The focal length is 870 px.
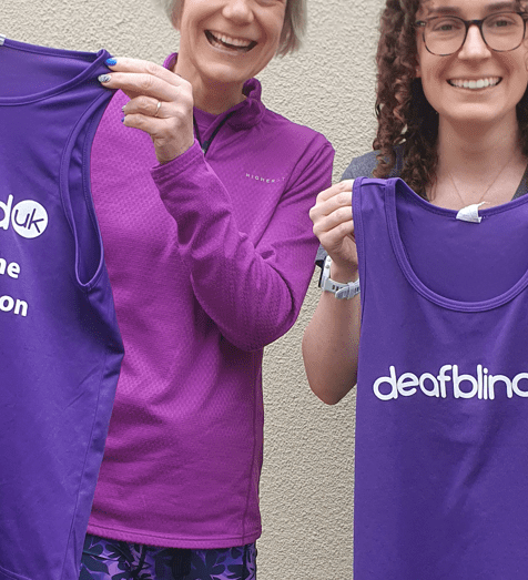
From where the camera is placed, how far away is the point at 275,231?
1.52m

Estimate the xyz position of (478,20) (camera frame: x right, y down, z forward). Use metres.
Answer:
(0.34, -0.42, 1.36)

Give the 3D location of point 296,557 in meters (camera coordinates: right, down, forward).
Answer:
(0.09, 0.74, 2.44)

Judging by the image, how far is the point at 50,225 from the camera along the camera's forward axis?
4.48ft

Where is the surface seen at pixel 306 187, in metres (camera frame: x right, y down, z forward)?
(0.08, -0.19, 1.57)

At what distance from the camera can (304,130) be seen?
1.63 meters

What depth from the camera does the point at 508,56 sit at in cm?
136

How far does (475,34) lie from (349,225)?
361mm

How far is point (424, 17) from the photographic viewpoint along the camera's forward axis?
1400 mm

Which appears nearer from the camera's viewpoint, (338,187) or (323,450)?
(338,187)

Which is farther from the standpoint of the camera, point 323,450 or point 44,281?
point 323,450

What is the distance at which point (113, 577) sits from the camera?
4.76ft

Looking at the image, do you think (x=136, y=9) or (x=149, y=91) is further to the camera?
(x=136, y=9)

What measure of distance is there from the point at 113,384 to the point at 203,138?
1.51ft

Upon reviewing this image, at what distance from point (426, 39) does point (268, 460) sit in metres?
1.38

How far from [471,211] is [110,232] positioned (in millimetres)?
588

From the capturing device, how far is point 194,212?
4.34 feet

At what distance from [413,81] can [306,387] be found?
1.05 metres

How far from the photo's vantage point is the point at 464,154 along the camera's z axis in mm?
1456

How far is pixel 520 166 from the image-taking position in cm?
146

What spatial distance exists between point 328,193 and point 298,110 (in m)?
0.95
